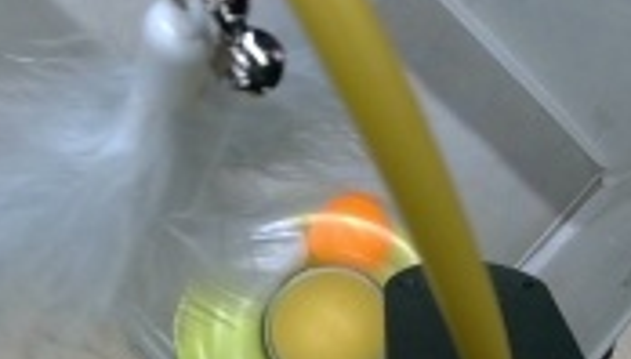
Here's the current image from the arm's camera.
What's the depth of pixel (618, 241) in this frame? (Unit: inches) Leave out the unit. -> 14.4
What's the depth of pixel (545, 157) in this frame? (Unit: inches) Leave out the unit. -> 19.1
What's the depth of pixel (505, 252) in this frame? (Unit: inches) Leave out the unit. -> 18.6
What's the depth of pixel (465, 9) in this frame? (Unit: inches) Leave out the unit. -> 19.7
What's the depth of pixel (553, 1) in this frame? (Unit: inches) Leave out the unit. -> 17.0
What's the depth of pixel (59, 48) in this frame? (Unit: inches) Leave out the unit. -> 19.1
